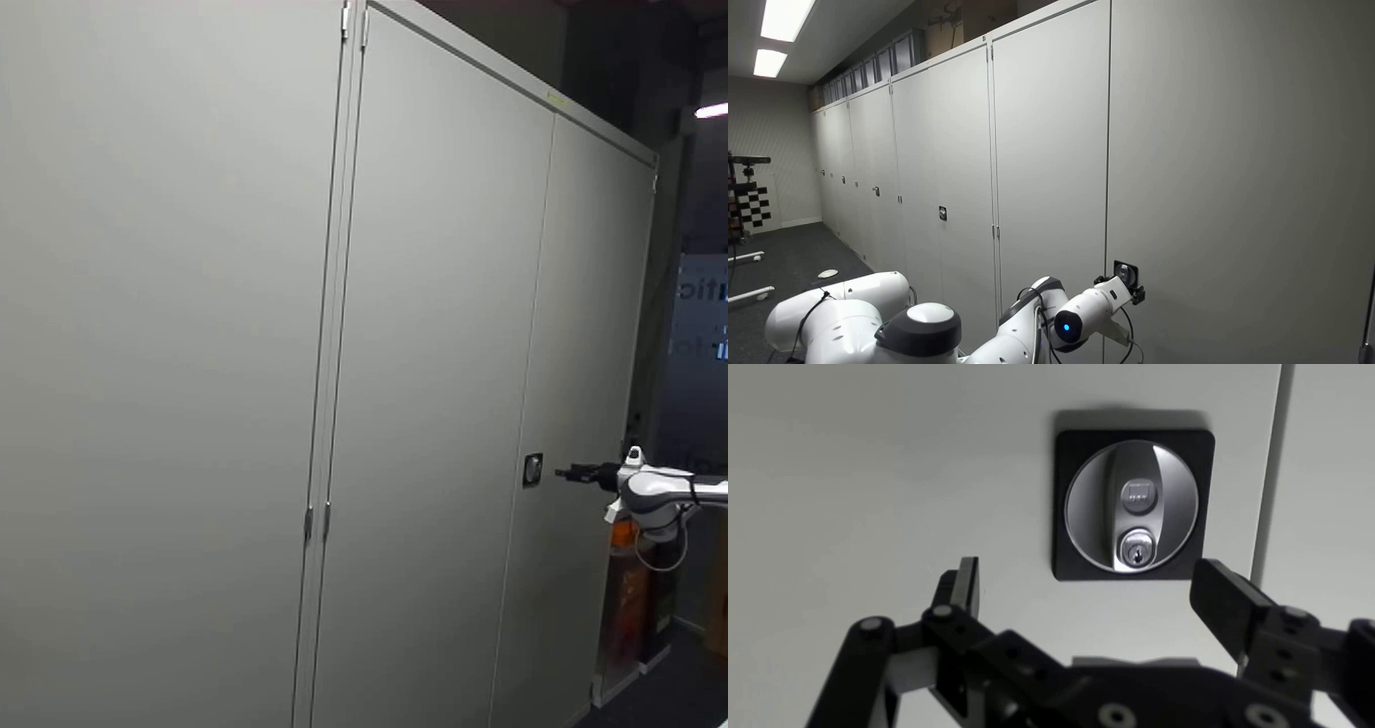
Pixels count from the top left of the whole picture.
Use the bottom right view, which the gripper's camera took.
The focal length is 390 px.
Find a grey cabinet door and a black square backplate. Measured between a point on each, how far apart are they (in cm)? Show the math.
Grey cabinet door: pixel (875, 488), depth ≈ 21.6 cm
Black square backplate: pixel (1068, 565), depth ≈ 22.4 cm
Offset across the image ≈ 11.7 cm
Depth offset = 22.4 - 21.6 = 0.8 cm
Distance = √(offset across the image² + depth offset²) = √(11.7² + 0.8²) = 11.7 cm
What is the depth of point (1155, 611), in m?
0.24
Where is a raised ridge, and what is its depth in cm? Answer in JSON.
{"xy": [1138, 521], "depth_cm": 20.8}
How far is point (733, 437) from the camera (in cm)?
20.7
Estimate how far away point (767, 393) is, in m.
0.20
